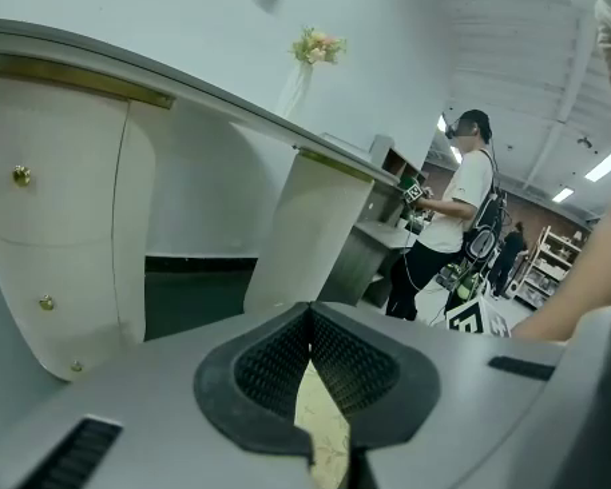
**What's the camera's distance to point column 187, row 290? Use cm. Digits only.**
86.3

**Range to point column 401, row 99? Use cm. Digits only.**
115.3

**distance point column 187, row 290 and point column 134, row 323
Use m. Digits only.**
0.418

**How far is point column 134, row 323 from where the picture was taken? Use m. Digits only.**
0.452

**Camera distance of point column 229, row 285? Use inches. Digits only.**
40.0

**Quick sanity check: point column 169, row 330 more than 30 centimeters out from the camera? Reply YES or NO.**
YES

